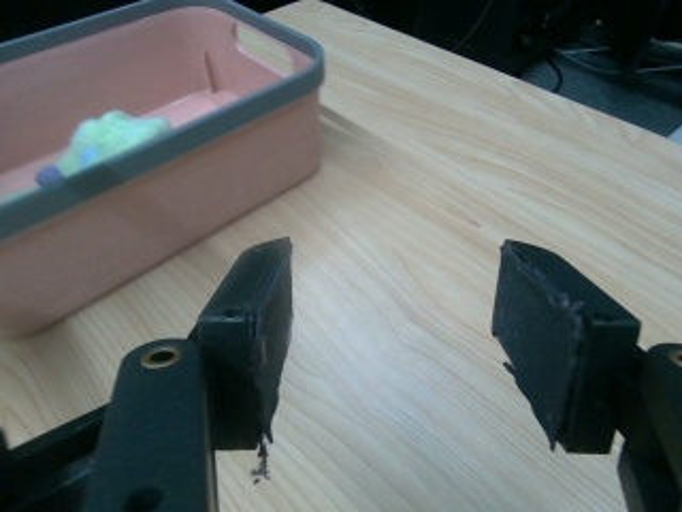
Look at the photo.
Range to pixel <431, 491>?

207 millimetres.

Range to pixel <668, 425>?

57 millimetres.

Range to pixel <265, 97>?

275 millimetres.

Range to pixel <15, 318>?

258 millimetres.

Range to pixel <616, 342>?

68 millimetres.

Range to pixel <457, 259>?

297 millimetres.

